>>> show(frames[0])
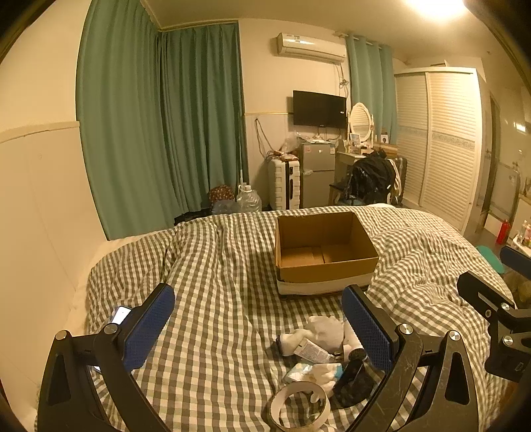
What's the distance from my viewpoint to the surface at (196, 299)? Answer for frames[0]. 35.1 cm
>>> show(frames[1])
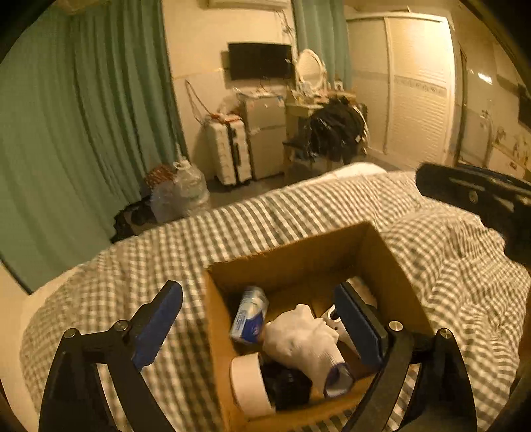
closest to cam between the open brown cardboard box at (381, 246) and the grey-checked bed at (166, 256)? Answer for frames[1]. the open brown cardboard box
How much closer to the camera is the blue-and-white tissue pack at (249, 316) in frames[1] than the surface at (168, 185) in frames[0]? 191.6 cm
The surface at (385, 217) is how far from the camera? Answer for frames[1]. 41.6 cm
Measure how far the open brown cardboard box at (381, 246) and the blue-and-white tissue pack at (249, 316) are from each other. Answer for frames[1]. 18.7 cm
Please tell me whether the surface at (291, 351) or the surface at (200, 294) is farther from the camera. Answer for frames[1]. the surface at (200, 294)
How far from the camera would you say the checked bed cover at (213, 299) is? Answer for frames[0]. 37.5 cm
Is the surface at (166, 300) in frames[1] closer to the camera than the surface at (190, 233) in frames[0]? yes
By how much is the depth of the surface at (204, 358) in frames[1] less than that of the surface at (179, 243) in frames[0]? 29.3 cm
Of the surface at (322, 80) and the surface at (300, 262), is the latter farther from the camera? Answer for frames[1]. no
